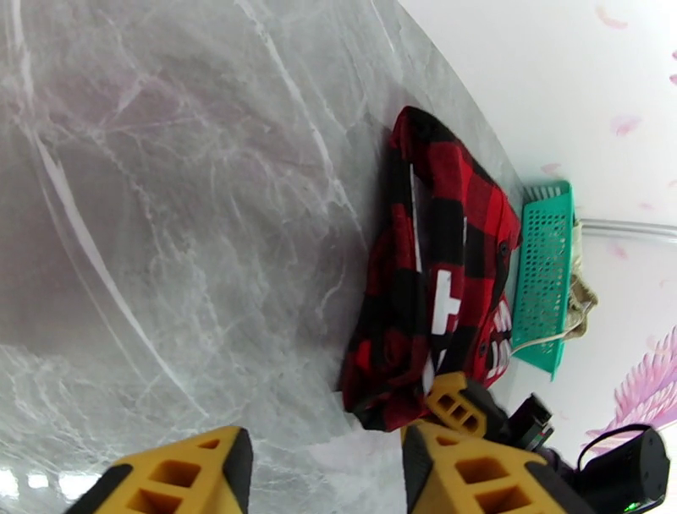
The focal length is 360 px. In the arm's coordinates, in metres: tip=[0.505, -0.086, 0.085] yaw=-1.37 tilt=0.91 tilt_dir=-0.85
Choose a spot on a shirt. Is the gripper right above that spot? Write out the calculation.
Shirt: at (441, 271)
Spot straight below the gripper: (201, 369)
Gap right in the image ≈ 0.125 m
Gap up in the image ≈ 0.037 m
Image right, in the arm's axes = (cos(yaw), sin(yaw)) = (cos(-1.37), sin(-1.37)) = (0.199, -0.980)
Image up, in the arm's axes = (-sin(yaw), cos(yaw)) = (0.980, 0.199)
Move = gap right · image right + gap up · image up = 0.125 · (0.199, -0.980) + 0.037 · (0.980, 0.199) = (0.061, -0.115) m
Target = tip + move = (0.505, -0.086) + (0.061, -0.115) = (0.566, -0.201) m
Length of the move = √(0.061² + (-0.115)²) = 0.130 m
Lined up (within 0.02 m)? 0.130 ≥ 0.02, so no
